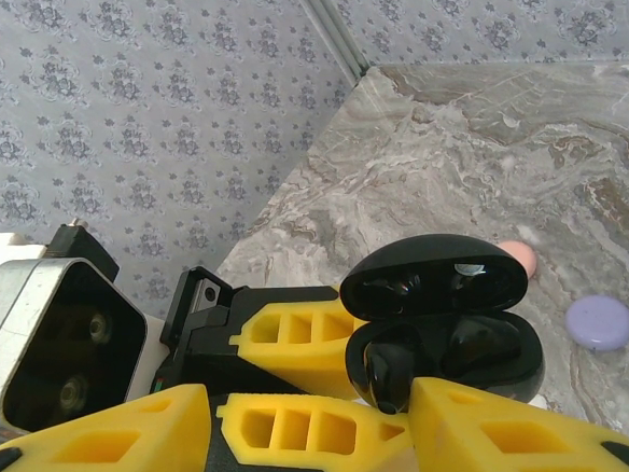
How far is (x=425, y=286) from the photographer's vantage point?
11.1 centimetres

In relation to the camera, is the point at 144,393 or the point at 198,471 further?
the point at 144,393

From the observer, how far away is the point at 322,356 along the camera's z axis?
12.9 cm

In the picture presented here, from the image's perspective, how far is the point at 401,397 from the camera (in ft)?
0.342

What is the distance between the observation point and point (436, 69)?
0.712 metres

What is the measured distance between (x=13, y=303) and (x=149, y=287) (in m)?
0.689

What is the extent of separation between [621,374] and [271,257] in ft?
1.532

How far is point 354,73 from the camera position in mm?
878

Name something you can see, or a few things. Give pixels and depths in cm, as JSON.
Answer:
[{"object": "bud", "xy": [387, 375], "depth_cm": 10.4}, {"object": "lavender disc", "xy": [600, 322], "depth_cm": 36.0}]

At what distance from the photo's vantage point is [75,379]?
10.2 centimetres

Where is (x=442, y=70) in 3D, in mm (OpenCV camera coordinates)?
(211, -273, 701)

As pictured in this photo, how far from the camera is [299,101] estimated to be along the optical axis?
0.831 m

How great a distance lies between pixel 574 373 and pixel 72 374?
0.399 meters

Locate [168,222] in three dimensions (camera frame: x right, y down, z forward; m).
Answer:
(-0.256, -0.024, 0.731)

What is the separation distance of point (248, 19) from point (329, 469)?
0.754 meters

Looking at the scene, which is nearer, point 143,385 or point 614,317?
point 143,385

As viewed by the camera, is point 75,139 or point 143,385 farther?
point 75,139

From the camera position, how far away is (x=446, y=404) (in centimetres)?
7.6
